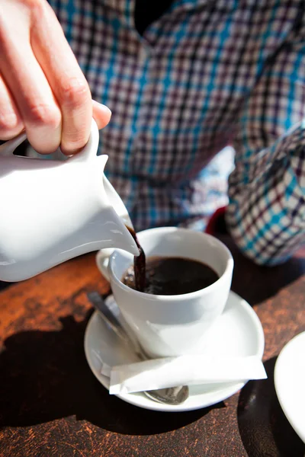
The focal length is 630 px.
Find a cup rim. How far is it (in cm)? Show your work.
Location: (178, 295)
Edges: (110, 277), (232, 262)
Span in pixels = sqrt((232 - 110)^2 + (277 - 262)^2) = 123 px
Actual span: about 8.9 cm
Distance = focal length * actual span / span in pixels = 630 * 8.9 / 123 = 45.6 cm
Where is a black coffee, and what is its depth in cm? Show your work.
Location: (170, 276)
Edges: (122, 277), (217, 275)
Span in pixels = sqrt((217 - 122)^2 + (277 - 275)^2) = 95 px
Actual span: about 7.6 cm
Distance = focal length * actual span / span in pixels = 630 * 7.6 / 95 = 50.4 cm
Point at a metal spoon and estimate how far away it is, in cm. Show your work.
Location: (136, 349)
Edges: (89, 292), (178, 404)
Span in pixels = sqrt((178 - 89)^2 + (404 - 292)^2) = 143 px
Actual span: about 11.2 cm
Distance = focal length * actual span / span in pixels = 630 * 11.2 / 143 = 49.3 cm
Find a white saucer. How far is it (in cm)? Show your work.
Location: (220, 342)
Edges: (89, 365), (263, 342)
Span in pixels = sqrt((263 - 89)^2 + (365 - 342)^2) = 176 px
Actual span: about 13.5 cm
Distance = focal length * actual span / span in pixels = 630 * 13.5 / 176 = 48.3 cm
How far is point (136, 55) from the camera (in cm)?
65.1
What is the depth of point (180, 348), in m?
0.465
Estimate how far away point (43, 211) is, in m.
0.386
